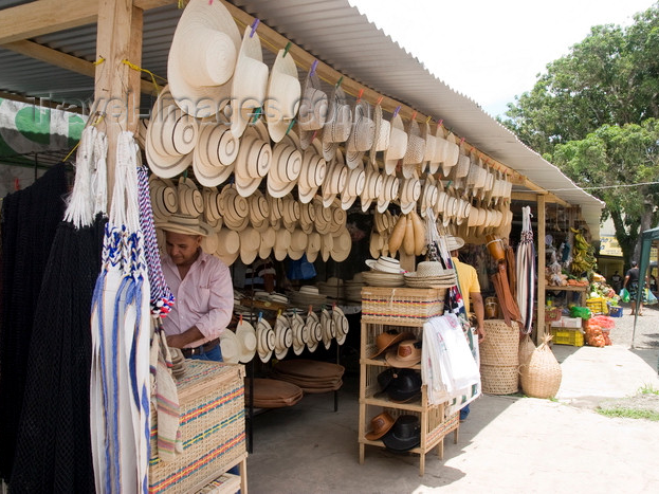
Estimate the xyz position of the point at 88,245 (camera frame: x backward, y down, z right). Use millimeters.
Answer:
(-1853, -4, -813)

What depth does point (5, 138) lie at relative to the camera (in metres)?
4.51

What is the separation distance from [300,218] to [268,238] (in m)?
0.36

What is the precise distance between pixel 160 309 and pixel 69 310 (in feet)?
0.94

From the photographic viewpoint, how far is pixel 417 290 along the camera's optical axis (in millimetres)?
3697

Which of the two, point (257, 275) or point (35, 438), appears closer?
point (35, 438)

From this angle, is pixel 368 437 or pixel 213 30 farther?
pixel 368 437

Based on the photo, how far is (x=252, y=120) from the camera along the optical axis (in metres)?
2.40

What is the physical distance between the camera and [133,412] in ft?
5.61

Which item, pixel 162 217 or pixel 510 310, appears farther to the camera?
pixel 510 310

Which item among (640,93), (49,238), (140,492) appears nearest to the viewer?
(140,492)

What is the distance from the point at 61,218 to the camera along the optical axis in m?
2.09

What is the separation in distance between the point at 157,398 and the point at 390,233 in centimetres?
330

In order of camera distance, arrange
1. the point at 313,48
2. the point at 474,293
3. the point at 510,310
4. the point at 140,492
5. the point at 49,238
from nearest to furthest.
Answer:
1. the point at 140,492
2. the point at 49,238
3. the point at 313,48
4. the point at 474,293
5. the point at 510,310

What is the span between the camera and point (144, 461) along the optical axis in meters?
1.73

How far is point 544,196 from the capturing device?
8.18m

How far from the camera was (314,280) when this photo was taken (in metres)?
6.01

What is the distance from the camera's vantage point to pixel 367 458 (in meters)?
3.89

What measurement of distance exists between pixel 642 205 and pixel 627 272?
252 centimetres

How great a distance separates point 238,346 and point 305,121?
1853 millimetres

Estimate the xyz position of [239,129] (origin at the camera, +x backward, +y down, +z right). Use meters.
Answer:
(-2.23, -0.48, -0.36)

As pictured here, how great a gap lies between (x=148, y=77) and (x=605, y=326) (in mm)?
8675

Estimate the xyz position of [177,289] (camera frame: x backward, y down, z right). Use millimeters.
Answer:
(-2902, 224, -805)
